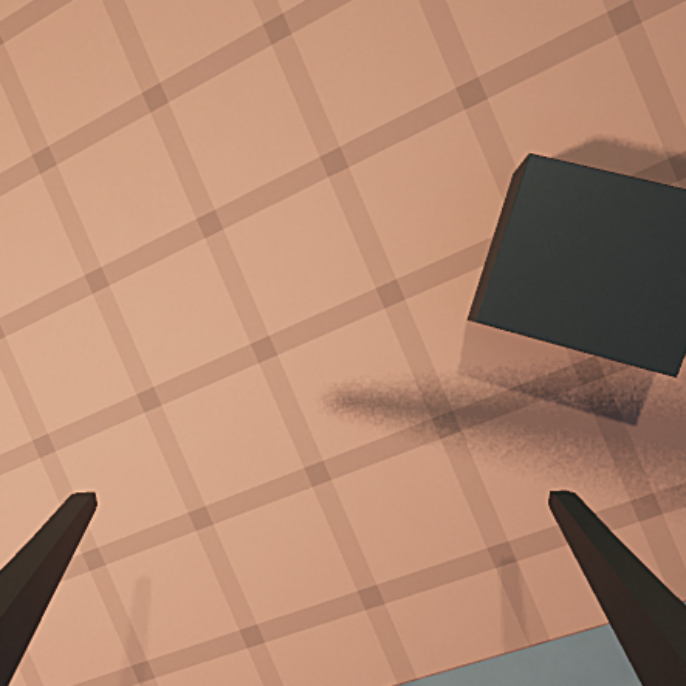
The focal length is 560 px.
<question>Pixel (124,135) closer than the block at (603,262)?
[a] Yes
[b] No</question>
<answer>b</answer>
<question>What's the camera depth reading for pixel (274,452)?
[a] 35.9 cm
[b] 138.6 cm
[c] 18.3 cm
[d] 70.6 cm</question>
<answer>c</answer>
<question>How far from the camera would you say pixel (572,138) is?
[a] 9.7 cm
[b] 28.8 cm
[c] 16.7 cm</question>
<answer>c</answer>
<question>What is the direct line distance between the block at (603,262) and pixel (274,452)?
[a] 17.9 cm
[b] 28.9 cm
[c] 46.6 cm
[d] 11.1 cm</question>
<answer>d</answer>
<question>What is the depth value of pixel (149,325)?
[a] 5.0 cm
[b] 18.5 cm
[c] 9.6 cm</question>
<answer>b</answer>
